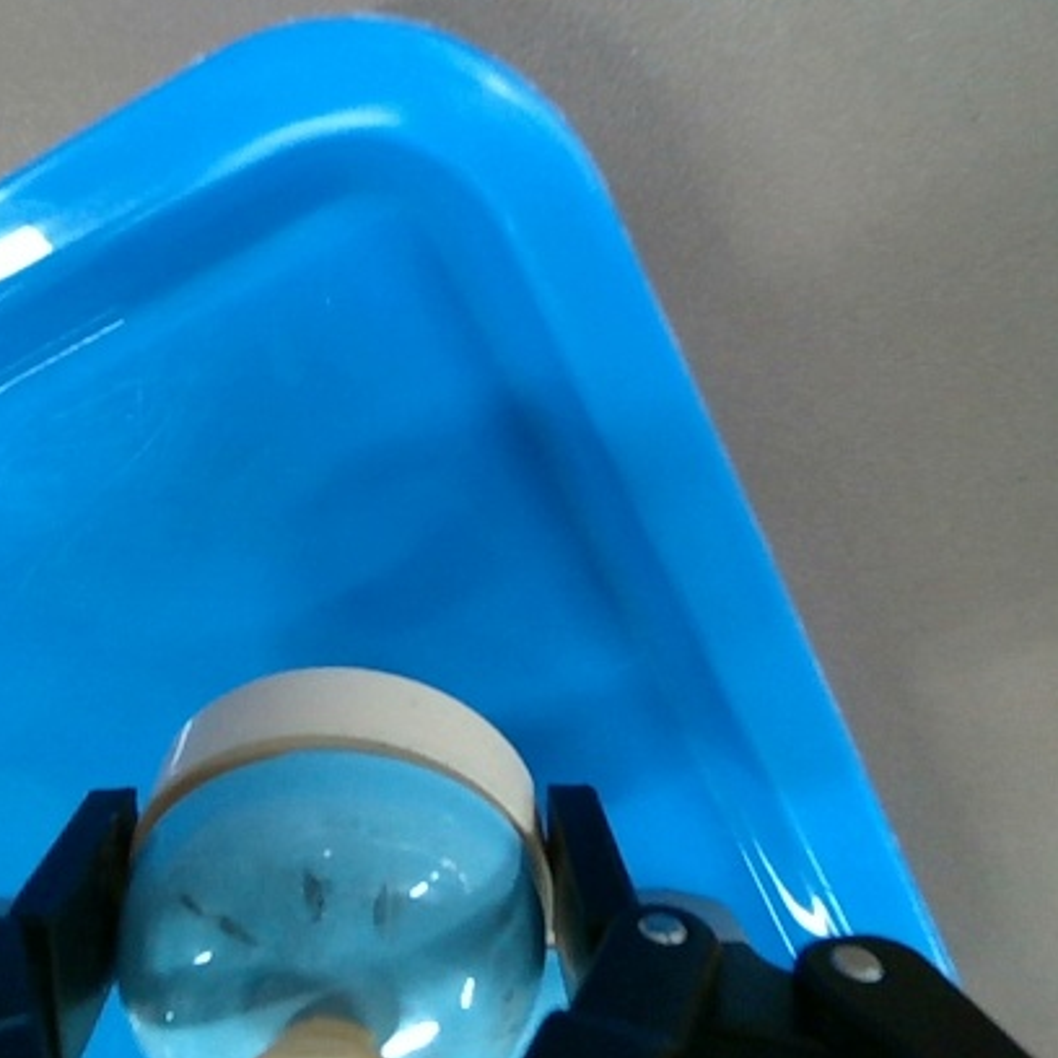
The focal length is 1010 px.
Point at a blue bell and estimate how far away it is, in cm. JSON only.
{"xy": [340, 877], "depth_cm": 12.0}
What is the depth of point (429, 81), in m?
0.124
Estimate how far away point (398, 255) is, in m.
0.159
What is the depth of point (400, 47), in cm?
12.2
